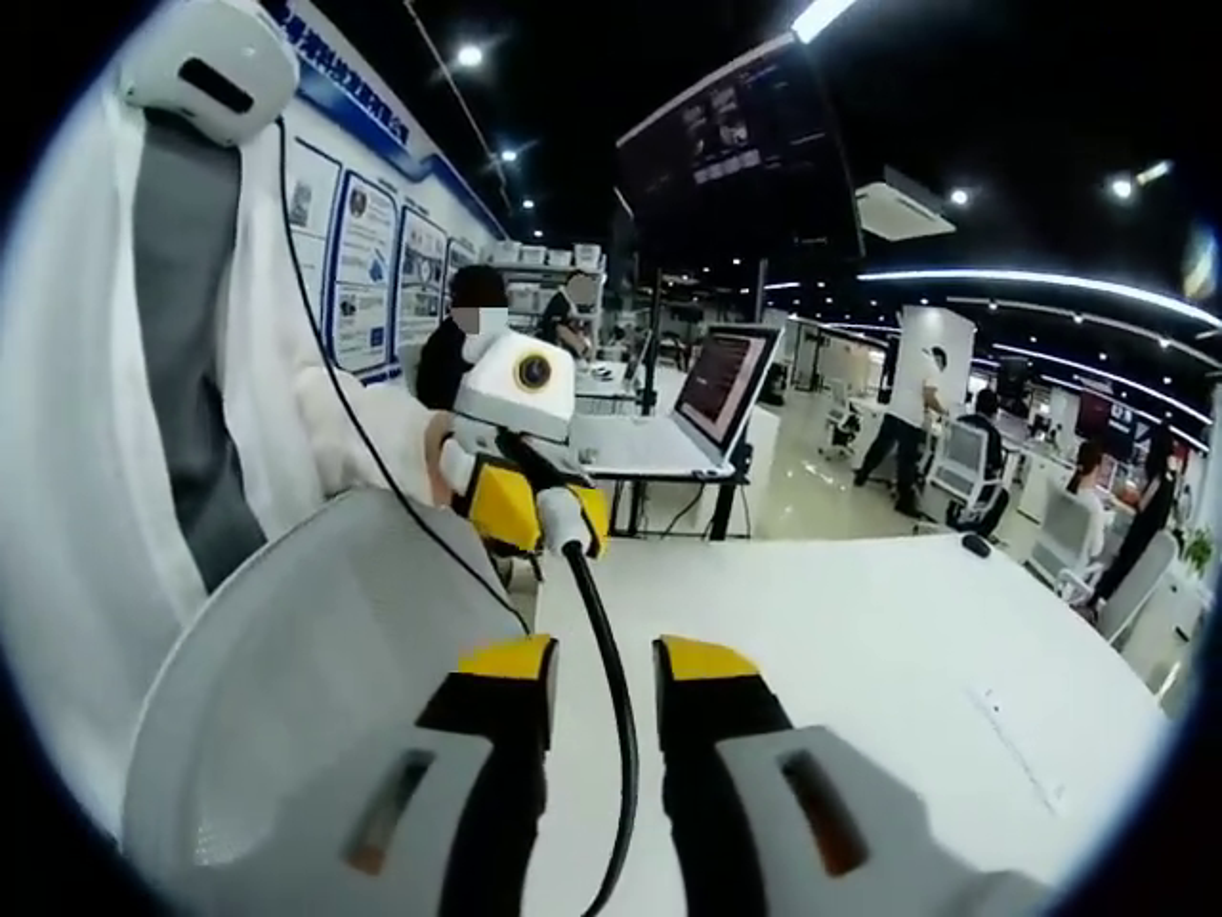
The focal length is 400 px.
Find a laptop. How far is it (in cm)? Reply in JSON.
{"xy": [690, 444], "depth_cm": 74.3}
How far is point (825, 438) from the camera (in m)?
4.31
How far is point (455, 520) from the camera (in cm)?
36.4
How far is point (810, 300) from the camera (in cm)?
505.2
